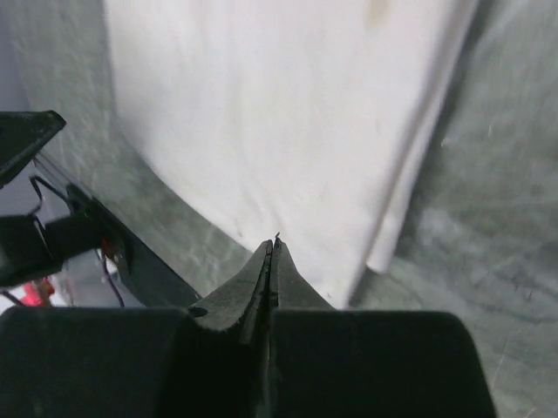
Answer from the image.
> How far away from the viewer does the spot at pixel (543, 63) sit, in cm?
12.2 centimeters
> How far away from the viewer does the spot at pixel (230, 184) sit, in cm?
23.5 centimeters
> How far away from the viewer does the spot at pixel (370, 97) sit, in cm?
15.1 centimeters
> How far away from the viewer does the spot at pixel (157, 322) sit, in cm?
3.3 centimeters
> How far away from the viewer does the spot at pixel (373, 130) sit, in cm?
15.4 centimeters
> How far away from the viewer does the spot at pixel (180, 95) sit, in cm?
24.1 centimeters
